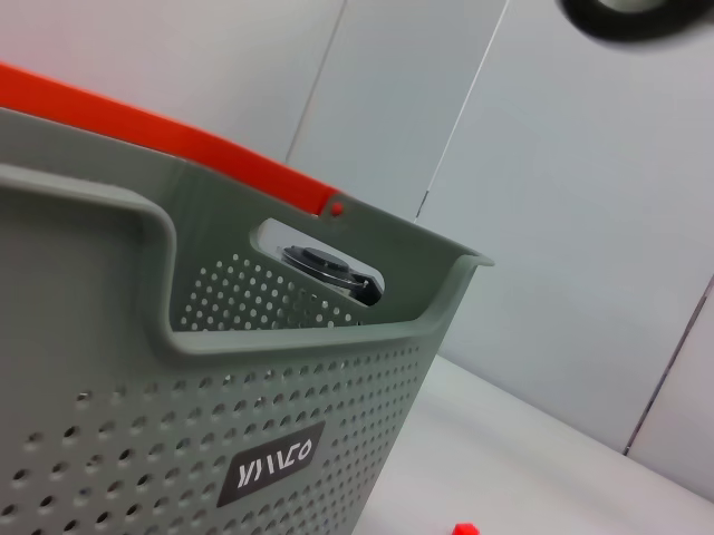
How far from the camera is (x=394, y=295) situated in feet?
1.420

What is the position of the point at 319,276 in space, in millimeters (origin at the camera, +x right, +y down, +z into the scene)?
(-27, 5, 602)

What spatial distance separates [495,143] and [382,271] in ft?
1.922

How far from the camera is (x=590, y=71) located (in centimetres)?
90.7

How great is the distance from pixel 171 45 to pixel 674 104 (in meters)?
0.651

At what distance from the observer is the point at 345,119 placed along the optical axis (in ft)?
2.375

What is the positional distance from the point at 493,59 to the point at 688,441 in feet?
1.860

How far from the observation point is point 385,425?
35.9cm

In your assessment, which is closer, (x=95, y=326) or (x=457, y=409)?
(x=95, y=326)

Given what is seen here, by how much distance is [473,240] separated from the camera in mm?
974

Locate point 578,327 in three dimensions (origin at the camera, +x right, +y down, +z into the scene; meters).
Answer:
(0.302, 0.073, 0.903)

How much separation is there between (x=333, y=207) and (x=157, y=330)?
0.303 meters

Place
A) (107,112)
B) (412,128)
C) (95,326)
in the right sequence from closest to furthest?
1. (95,326)
2. (107,112)
3. (412,128)

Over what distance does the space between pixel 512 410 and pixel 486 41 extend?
1.668ft

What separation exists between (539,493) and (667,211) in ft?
1.398

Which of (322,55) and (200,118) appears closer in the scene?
(200,118)

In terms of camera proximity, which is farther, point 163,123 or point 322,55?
point 322,55

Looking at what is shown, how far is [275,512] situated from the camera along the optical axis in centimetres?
27.8

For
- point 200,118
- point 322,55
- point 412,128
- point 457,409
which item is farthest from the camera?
point 412,128

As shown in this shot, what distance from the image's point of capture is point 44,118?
1.317 ft

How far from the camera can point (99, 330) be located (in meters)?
0.162

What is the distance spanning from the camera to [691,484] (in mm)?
834

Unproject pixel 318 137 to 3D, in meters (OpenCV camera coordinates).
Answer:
(-0.032, -0.137, 0.694)
